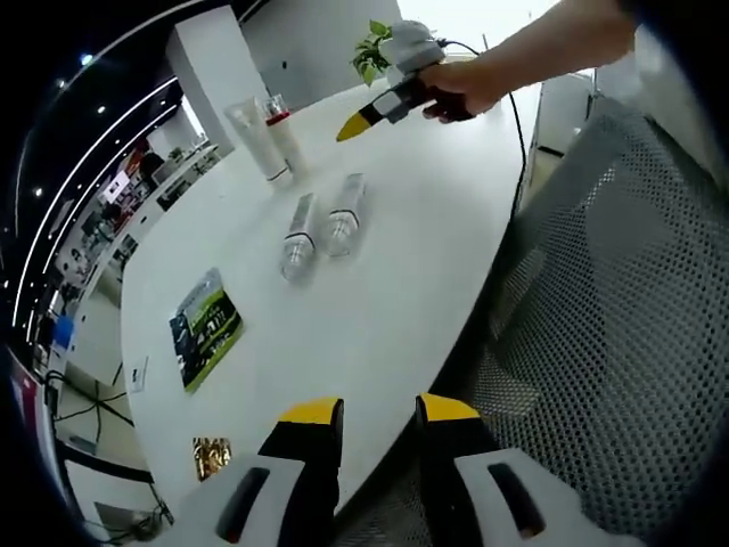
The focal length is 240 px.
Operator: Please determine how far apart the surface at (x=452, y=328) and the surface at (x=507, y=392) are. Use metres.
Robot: 0.062 meters
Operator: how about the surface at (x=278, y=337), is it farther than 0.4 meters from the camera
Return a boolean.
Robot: false
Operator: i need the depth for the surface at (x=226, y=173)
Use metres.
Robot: 0.611 meters
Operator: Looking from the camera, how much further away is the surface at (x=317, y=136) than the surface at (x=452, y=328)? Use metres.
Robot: 0.363 meters
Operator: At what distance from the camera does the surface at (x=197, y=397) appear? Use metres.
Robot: 0.181 meters
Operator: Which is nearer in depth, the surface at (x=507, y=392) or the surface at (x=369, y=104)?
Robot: the surface at (x=507, y=392)
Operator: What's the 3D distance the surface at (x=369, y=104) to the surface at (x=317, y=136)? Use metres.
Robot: 0.385 meters
